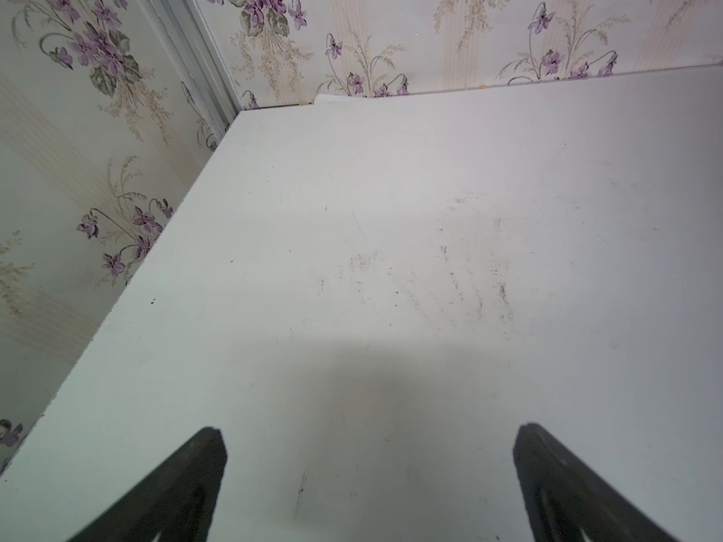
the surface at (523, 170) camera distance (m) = 0.272
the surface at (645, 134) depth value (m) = 0.274
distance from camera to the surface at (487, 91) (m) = 0.372
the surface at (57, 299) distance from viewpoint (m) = 0.261
